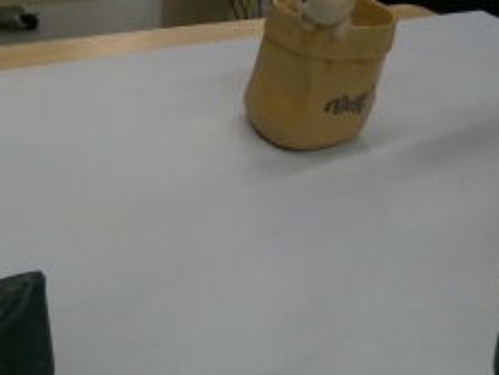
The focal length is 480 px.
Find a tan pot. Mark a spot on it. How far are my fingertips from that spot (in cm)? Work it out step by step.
Where the fingertips would meet: pixel (264, 292), depth ~ 11.4 cm
Tan pot: pixel (320, 73), depth ~ 27.2 cm
Ahead = object depth - fingertip depth = 27.2 - 11.4 = 15.8 cm
Right of the fingertips ~ 4.6 cm
Down from the fingertips ~ -11.5 cm
Distance = sqrt(ahead**2 + right**2 + down**2) = sqrt(15.8**2 + 4.6**2 + (-11.5)**2) = 20.1 cm
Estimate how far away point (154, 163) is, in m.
0.281
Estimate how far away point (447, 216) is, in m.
0.276
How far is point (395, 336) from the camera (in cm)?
20.7
